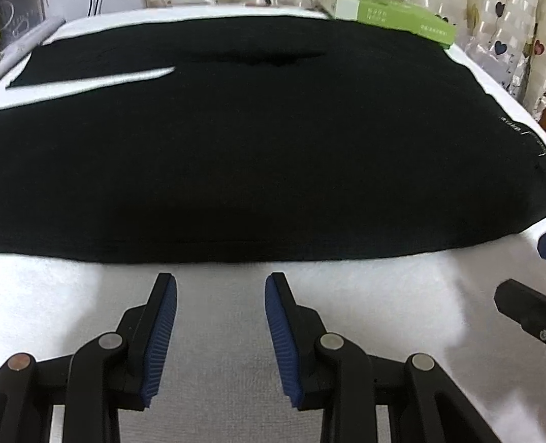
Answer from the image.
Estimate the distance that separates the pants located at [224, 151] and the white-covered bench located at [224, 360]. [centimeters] approx. 11.6 centimeters
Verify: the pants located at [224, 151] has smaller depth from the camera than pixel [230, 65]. yes
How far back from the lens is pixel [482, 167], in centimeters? approx. 20.3 centimeters
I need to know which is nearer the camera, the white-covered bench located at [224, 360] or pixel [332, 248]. the white-covered bench located at [224, 360]
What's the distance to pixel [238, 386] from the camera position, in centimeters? approx. 11.1 centimeters
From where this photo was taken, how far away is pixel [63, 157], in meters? approx. 0.163 meters
